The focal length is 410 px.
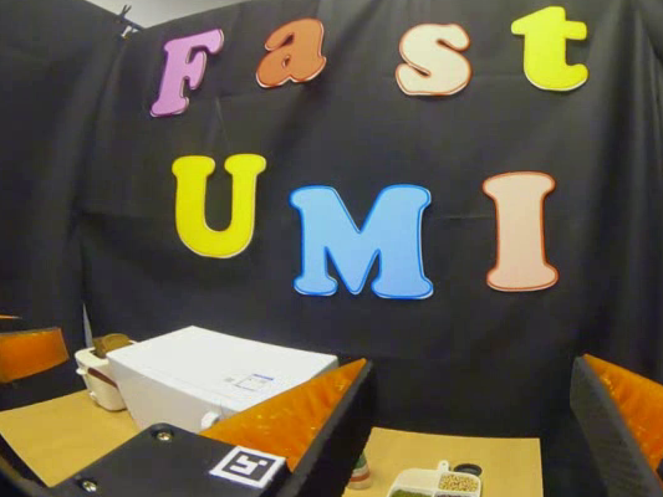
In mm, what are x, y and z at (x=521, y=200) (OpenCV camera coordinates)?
(424, -119, 810)

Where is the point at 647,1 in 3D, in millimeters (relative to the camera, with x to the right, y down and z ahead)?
(782, -759, 606)

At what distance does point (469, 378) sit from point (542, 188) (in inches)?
21.27

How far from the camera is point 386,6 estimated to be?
0.949 metres

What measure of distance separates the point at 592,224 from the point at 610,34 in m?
0.603

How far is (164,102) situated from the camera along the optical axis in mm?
1162

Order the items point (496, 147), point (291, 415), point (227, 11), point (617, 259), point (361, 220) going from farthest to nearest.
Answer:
point (227, 11) > point (361, 220) > point (496, 147) > point (617, 259) > point (291, 415)

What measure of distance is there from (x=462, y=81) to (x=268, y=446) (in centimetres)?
99.1

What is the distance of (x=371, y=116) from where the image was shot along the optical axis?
3.114 feet

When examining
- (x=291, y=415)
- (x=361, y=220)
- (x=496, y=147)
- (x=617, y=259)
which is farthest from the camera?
(x=361, y=220)

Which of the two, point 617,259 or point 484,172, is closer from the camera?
point 617,259

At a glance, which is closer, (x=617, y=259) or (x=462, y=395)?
(x=617, y=259)

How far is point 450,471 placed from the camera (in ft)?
2.031

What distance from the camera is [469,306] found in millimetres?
860

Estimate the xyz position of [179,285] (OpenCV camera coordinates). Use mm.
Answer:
(-470, 133, 1144)

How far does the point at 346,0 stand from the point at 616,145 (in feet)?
3.000

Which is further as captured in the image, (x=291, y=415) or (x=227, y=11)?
(x=227, y=11)

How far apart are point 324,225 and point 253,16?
2.754 feet

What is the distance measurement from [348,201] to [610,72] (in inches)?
30.03

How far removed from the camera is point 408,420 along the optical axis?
91.6 centimetres

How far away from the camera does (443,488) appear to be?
0.560 m

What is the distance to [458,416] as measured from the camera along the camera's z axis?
0.868 metres

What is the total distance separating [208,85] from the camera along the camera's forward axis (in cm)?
114.0
